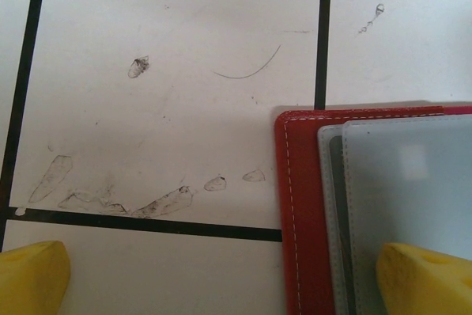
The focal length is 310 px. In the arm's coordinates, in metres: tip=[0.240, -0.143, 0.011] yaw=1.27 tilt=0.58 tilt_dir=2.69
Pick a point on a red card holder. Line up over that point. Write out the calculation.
Red card holder: pixel (309, 290)
Where the gripper would land: (220, 253)
Gap right in the picture: about 0.028 m
Gap up in the picture: about -0.011 m
Picture right, in the arm's axes = (cos(yaw), sin(yaw)) = (cos(1.27), sin(1.27)) = (0.296, 0.955)
Picture up, in the arm's axes = (-sin(yaw), cos(yaw)) = (-0.955, 0.296)
Move = gap right * picture right + gap up * picture up = 0.028 * (0.296, 0.955) + (-0.011) * (-0.955, 0.296) = (0.019, 0.023) m
Target = tip + move = (0.240, -0.143) + (0.019, 0.023) = (0.259, -0.120) m
Distance to move = sqrt(0.019^2 + 0.023^2) = 0.030 m
Lined up before moving (within 0.02 m)? 0.030 >= 0.02, so no
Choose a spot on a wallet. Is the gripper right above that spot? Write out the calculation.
Wallet: pixel (371, 178)
Where the gripper would land: (220, 253)
Gap right in the picture: about 0.046 m
Gap up in the picture: about 0.023 m
Picture right, in the arm's axes = (cos(yaw), sin(yaw)) = (cos(1.27), sin(1.27)) = (0.296, 0.955)
Picture up, in the arm's axes = (-sin(yaw), cos(yaw)) = (-0.955, 0.296)
Move = gap right * picture right + gap up * picture up = 0.046 * (0.296, 0.955) + 0.023 * (-0.955, 0.296) = (-0.008, 0.051) m
Target = tip + move = (0.240, -0.143) + (-0.008, 0.051) = (0.232, -0.092) m
Distance to move = sqrt((-0.008)^2 + 0.051^2) = 0.052 m
Lined up (within 0.02 m)? 0.052 >= 0.02, so no
